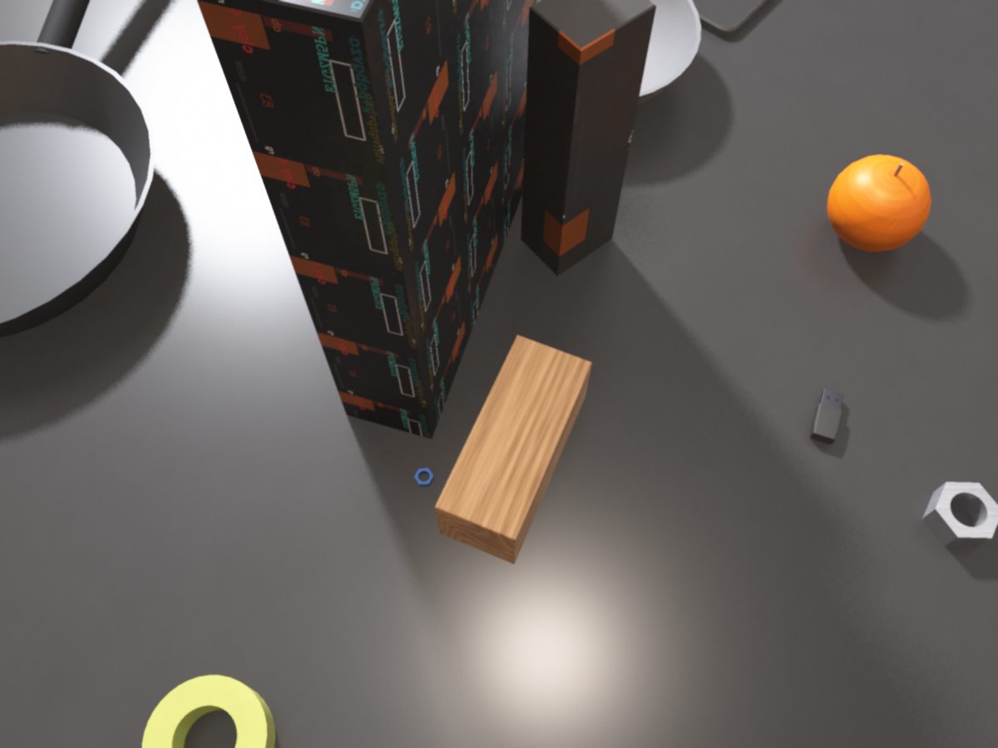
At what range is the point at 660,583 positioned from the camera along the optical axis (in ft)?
1.632

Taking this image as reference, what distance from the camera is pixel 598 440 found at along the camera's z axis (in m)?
0.536

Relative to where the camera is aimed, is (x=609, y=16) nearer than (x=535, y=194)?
Yes

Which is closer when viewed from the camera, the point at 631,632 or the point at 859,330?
the point at 631,632

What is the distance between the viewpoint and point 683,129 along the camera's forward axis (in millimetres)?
648

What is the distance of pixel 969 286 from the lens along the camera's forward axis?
23.10 inches

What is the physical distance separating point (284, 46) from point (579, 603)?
0.331m

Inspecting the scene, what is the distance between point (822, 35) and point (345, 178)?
50.9cm

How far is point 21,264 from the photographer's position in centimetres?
58.9

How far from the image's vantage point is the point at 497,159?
0.506 m

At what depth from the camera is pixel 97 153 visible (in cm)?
63.3

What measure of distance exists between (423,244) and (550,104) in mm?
126

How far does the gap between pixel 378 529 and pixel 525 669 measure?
11.2 centimetres

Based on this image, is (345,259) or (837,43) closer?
(345,259)

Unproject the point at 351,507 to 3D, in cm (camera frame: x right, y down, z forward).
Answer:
(-8.5, 7.7, 51.7)

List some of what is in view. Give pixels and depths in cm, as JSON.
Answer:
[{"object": "nut", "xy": [973, 504], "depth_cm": 50.9}, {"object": "box", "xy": [580, 121], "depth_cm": 46.6}]

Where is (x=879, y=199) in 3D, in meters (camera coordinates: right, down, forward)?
(0.235, -0.108, 0.554)

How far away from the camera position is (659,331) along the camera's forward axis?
1.874ft
